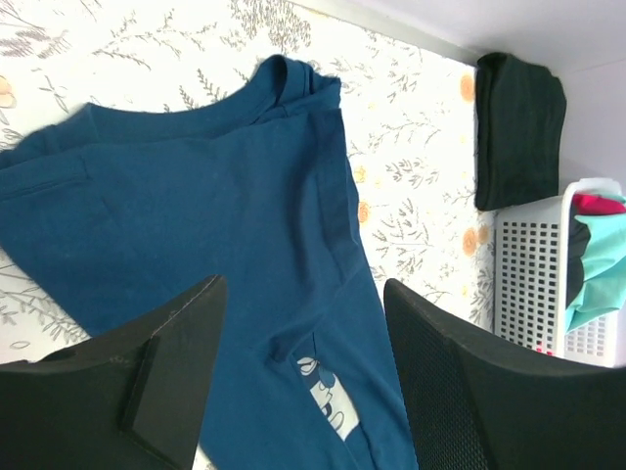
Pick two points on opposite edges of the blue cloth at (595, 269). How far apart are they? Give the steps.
Real size ≈ 14.3 cm
Edges: (595, 215), (595, 317)
Size in pixels = 317 - 215 = 102 px
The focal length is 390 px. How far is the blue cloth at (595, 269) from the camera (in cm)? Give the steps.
Depth = focal length * real size / size in pixels = 390 * 14.3 / 102 = 54.7 cm
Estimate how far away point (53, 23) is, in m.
0.213
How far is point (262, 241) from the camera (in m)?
0.299
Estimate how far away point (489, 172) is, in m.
0.516
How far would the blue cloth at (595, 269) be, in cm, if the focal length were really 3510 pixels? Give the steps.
Depth = focal length * real size / size in pixels = 3510 * 14.3 / 102 = 492.1 cm
